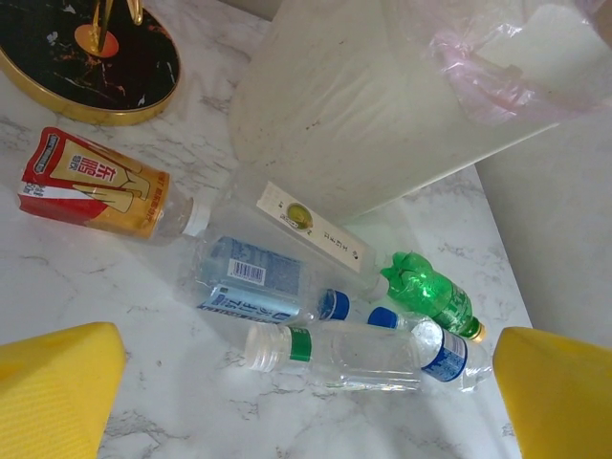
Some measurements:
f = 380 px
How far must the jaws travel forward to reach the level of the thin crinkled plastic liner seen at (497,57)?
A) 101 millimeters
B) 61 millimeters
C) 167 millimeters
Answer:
C
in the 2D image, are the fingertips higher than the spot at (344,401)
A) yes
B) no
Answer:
A
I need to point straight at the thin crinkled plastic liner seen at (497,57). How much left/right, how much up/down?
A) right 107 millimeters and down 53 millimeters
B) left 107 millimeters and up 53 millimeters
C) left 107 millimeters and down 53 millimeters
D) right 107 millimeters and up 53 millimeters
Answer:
D
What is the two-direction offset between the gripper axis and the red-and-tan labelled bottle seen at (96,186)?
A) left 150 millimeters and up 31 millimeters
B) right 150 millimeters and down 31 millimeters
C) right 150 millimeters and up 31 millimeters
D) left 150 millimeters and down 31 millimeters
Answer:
D
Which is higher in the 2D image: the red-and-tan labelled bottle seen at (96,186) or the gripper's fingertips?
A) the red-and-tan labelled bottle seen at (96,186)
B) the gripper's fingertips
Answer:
A
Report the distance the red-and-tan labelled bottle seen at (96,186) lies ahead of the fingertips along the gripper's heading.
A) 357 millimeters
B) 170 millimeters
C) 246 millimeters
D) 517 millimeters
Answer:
B
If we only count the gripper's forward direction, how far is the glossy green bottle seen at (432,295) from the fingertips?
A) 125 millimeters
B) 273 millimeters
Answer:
B
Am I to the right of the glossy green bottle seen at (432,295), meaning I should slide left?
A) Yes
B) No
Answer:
B
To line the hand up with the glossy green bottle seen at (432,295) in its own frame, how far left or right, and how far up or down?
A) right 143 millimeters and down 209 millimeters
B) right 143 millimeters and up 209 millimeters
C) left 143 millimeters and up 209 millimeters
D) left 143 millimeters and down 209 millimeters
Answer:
A
